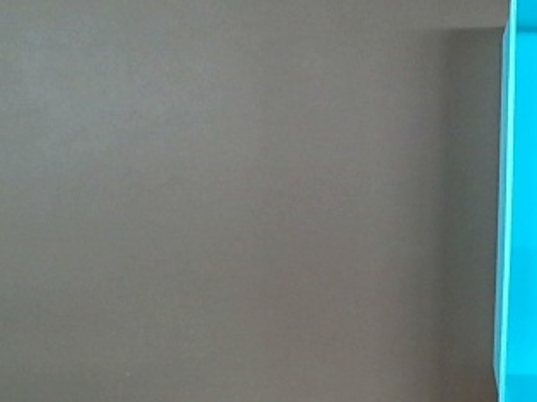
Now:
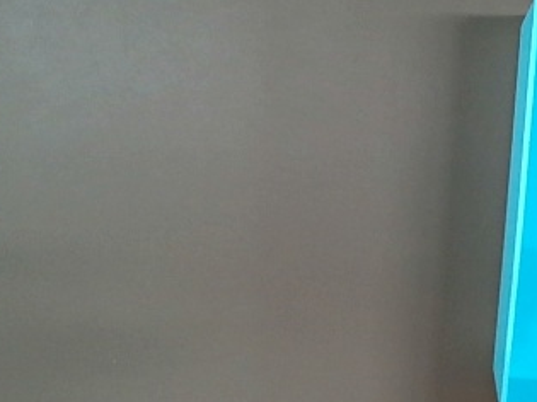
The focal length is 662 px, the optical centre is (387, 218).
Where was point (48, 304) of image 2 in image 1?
[63, 321]
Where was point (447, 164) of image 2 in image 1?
[439, 170]
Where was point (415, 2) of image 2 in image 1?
[401, 19]
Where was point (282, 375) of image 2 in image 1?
[289, 381]
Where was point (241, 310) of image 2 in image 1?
[247, 320]
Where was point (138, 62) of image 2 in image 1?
[142, 87]
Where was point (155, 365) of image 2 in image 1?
[167, 377]
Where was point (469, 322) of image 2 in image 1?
[468, 322]
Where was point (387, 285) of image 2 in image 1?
[387, 289]
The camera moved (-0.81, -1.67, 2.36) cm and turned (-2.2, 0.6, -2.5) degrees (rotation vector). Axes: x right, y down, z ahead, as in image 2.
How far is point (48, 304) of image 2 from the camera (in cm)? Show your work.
In image 1: (63, 321)
Lens distortion: small
Corrected for the turn = (63, 321) rotated by (2.2, -0.6, 2.5) degrees = (52, 281)
Parallax in y = 281 − 304 = -23 px
Pixels from centre = 281 − 218 = 63 px
Depth = (focal length × move down − pixels from centre × move ahead) / parallax = (662 × (-1.67) − 63 × 2.36) / (-23) = (-1105.54 − 148.68) / (-23) = -1254.22 / (-23) = 54.5 cm
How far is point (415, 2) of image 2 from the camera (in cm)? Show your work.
In image 1: (401, 19)
Lens distortion: small
Corrected for the turn = (401, 19) rotated by (2.2, -0.6, 2.5) degrees = (404, -8)
Parallax in x = 404 − 415 = -11 px
Pixels from centre = 404 − 387 = 17 px
Depth = (focal length × move right − pixels from centre × move ahead) / parallax = (662 × (-0.81) − 17 × 2.36) / (-11) = (-536.22 − 40.12) / (-11) = -576.34 / (-11) = 52.4 cm
